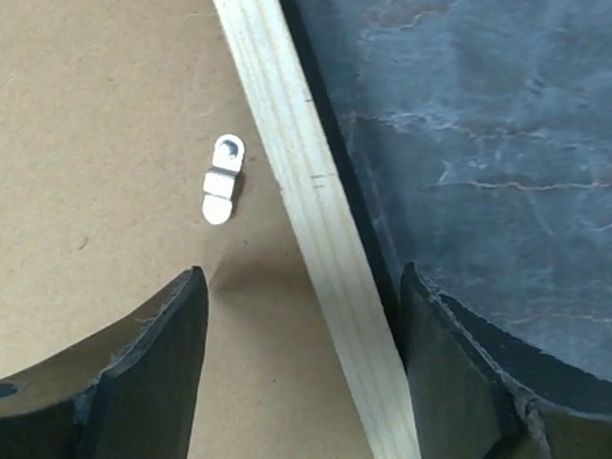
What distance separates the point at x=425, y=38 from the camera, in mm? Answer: 145 millimeters
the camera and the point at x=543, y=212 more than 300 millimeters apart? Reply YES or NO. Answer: NO
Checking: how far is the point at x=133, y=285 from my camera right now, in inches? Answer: 6.9 inches
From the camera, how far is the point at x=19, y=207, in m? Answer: 0.176 meters
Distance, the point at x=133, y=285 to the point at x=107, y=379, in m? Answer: 0.100 meters
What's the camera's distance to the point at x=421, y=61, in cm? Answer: 14.6 centimeters
